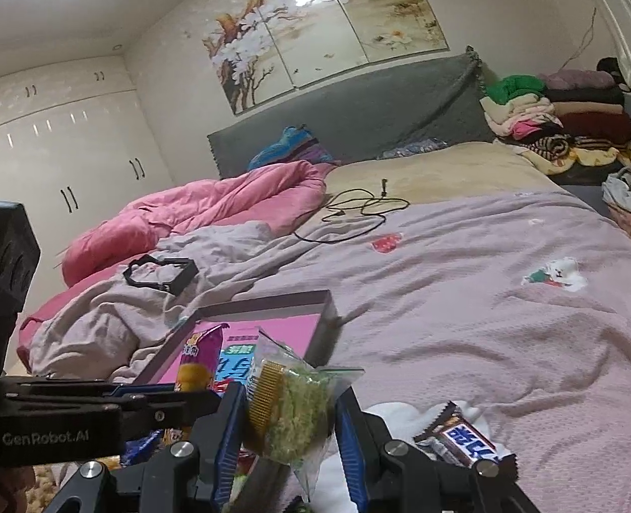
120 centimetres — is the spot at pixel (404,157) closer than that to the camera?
No.
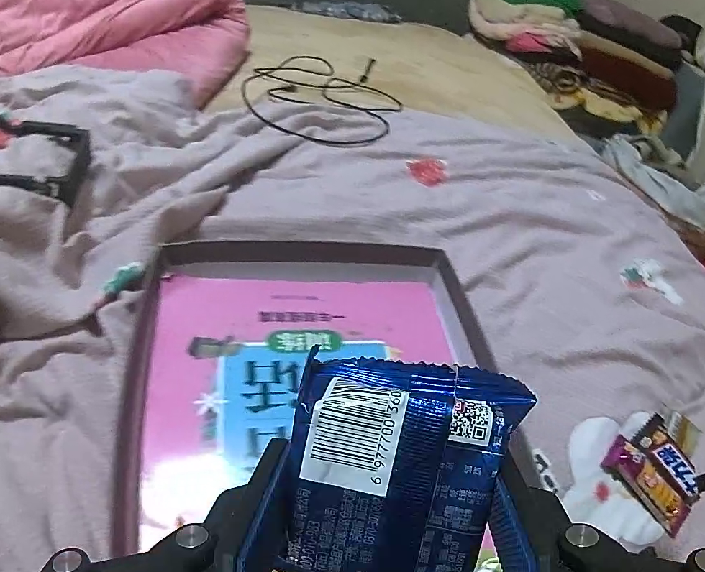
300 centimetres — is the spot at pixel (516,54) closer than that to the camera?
Yes.
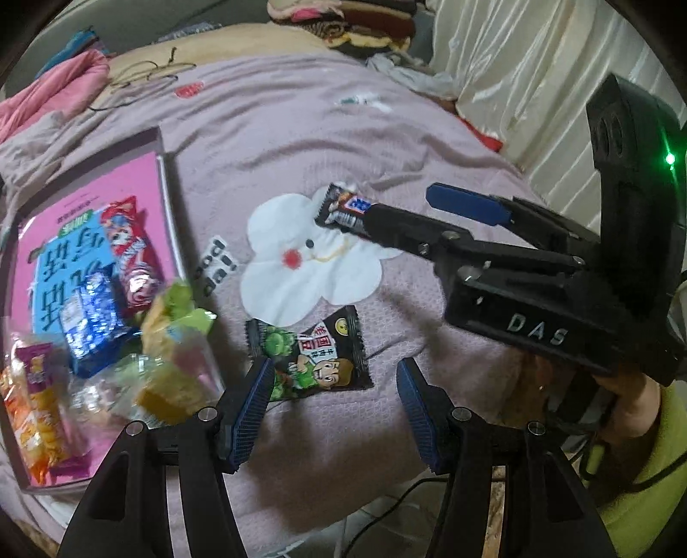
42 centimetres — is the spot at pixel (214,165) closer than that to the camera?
Yes.
